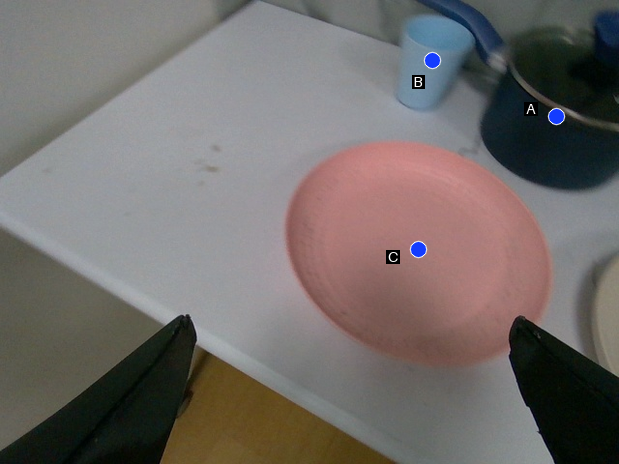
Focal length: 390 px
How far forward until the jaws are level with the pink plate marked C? 23.2 cm
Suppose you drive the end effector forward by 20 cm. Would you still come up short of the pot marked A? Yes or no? Yes
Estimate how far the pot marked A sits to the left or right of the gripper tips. Right by 22.5 cm
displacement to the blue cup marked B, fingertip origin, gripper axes Right by 12.8 cm, up by 2.7 cm and forward by 38.9 cm
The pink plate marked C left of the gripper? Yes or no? No
